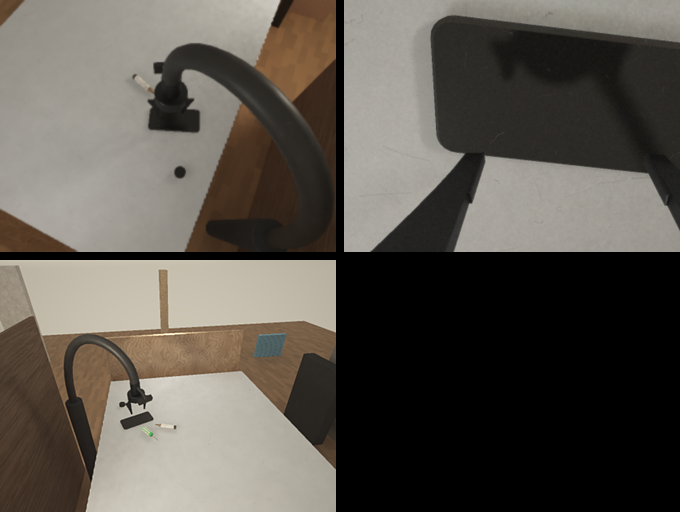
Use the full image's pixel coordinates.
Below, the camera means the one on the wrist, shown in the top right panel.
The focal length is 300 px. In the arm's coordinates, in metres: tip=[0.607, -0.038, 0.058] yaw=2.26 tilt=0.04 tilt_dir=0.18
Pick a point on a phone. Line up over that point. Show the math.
Phone: pixel (581, 95)
Going straight down, the gripper lands at: (561, 108)
Error right in the picture ≈ 0.010 m
Error up in the picture ≈ 0.007 m
Picture right, in the arm's axes = (cos(yaw), sin(yaw)) = (cos(2.26), sin(2.26)) = (-0.636, 0.772)
Picture up, in the arm's axes = (-sin(yaw), cos(yaw)) = (-0.772, -0.636)
Move = error right × picture right + error up × picture up = 0.010 × (-0.636, 0.772) + 0.007 × (-0.772, -0.636) = (-0.012, 0.003) m
Target = tip + move = (0.607, -0.038) + (-0.012, 0.003) = (0.595, -0.035) m
Length of the move = √((-0.012)² + 0.003²) = 0.012 m
Already lined up (within 0.02 m)? 0.012 < 0.02, so yes
